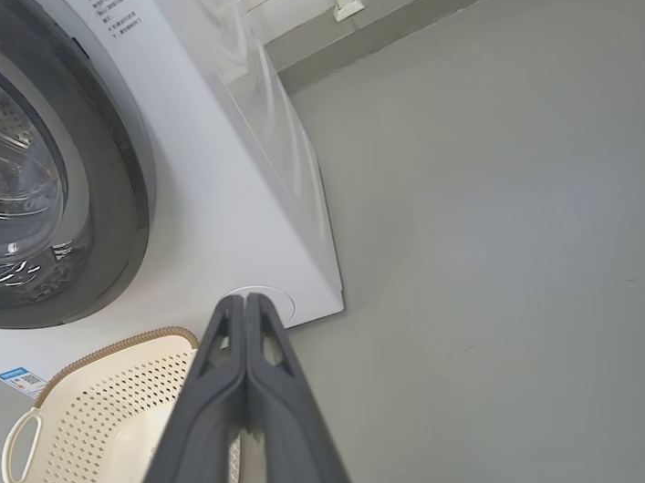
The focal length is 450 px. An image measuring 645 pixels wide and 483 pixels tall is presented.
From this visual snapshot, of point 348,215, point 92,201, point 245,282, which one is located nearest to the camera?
point 92,201

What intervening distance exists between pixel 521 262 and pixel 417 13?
2.391ft

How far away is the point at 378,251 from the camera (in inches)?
25.95

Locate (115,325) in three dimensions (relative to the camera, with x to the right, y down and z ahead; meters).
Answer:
(-0.279, 0.116, 0.567)

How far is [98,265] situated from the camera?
1.430 ft

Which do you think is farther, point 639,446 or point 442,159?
point 442,159

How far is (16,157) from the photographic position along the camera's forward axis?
1.328ft

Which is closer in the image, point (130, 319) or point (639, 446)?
point (639, 446)

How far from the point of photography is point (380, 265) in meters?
0.64

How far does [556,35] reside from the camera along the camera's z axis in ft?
2.76

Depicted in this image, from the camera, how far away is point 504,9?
98.8 centimetres

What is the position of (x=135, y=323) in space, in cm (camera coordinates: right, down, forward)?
(-25.0, 11.2, 56.8)

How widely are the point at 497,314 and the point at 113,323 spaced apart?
46.7 centimetres

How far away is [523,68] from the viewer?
817 mm

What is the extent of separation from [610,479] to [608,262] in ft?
0.72

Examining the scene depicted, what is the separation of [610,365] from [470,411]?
0.416 ft

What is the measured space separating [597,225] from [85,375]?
663 mm

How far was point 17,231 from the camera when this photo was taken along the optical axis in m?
0.46

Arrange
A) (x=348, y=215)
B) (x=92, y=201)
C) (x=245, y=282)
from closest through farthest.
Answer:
(x=92, y=201)
(x=245, y=282)
(x=348, y=215)

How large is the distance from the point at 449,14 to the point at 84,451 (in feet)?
3.70

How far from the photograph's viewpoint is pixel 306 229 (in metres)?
0.52

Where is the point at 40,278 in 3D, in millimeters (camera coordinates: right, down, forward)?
(-319, 43, 458)
